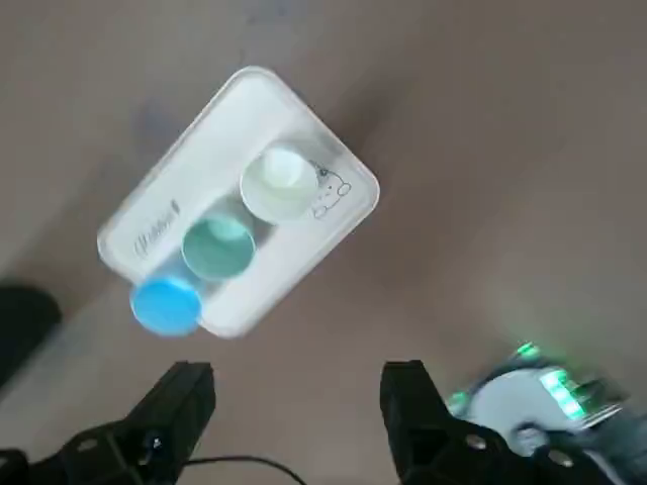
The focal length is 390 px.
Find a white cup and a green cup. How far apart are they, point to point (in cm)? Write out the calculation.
White cup: pixel (279, 182), depth: about 46.5 cm
Green cup: pixel (218, 247), depth: about 44.9 cm
Gap across the image: about 10.3 cm
Depth gap = 46.5 - 44.9 = 1.6 cm
Total distance = sqrt(gap across the image^2 + depth gap^2) = sqrt(10.3^2 + 1.6^2) = 10.4 cm
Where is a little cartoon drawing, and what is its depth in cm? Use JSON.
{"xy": [334, 186], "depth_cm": 47.6}
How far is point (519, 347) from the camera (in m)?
0.622
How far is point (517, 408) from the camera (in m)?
0.590
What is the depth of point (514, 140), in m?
0.472
